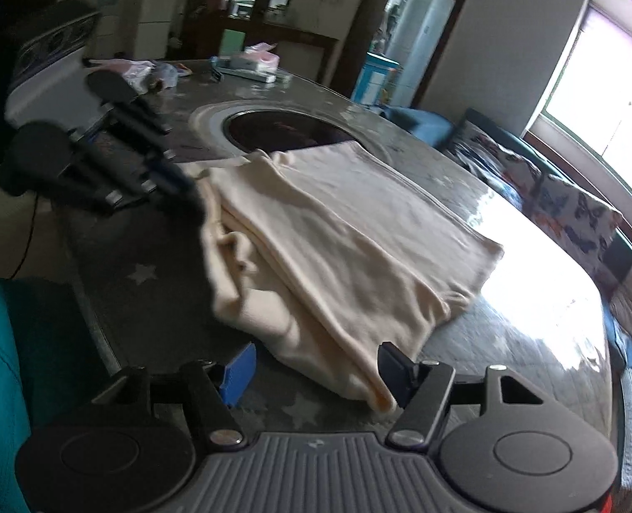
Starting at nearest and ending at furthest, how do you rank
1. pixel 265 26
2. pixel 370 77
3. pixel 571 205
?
pixel 571 205, pixel 265 26, pixel 370 77

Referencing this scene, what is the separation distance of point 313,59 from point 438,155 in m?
2.375

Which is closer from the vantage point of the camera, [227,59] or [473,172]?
[227,59]

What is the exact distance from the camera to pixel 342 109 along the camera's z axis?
638 millimetres

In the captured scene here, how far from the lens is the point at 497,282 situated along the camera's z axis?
12.67 inches

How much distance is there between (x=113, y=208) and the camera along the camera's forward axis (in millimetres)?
154

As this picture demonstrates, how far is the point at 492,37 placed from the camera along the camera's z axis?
1.451 m

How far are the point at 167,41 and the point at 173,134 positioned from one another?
4.432 meters

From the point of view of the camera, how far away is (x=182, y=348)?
0.546 ft

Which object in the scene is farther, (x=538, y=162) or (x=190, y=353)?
(x=538, y=162)

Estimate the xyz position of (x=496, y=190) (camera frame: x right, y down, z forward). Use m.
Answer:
(1.004, -0.380, 1.485)

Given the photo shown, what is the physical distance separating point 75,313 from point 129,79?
0.439 m

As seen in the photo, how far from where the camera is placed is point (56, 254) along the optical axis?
0.177 metres

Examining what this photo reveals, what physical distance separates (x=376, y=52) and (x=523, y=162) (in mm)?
2737

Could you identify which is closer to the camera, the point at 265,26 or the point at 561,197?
the point at 561,197

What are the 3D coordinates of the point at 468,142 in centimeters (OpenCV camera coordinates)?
(94.6, -72.9, 167.4)

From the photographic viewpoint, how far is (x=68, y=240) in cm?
19.0

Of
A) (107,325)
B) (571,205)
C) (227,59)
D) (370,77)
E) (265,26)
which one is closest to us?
(107,325)

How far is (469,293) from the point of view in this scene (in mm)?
267

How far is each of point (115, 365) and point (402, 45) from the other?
4.679 meters

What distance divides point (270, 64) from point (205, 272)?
731 mm

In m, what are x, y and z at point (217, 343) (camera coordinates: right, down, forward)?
(-0.061, 0.052, 0.177)

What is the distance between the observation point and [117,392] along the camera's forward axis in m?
0.063
